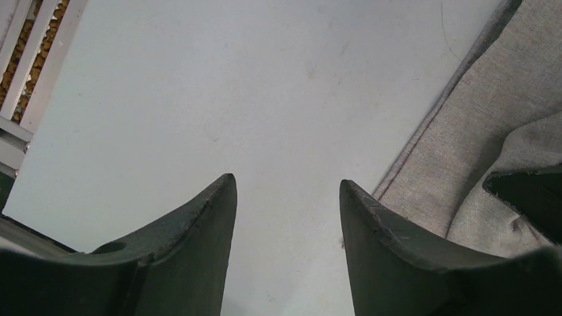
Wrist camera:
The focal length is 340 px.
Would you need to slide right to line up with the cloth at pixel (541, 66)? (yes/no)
Yes.
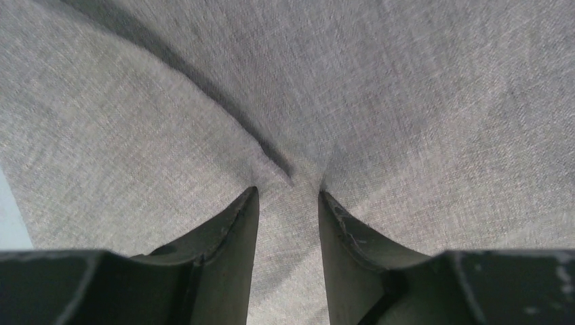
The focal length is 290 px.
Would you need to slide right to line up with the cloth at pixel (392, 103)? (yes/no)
Yes.
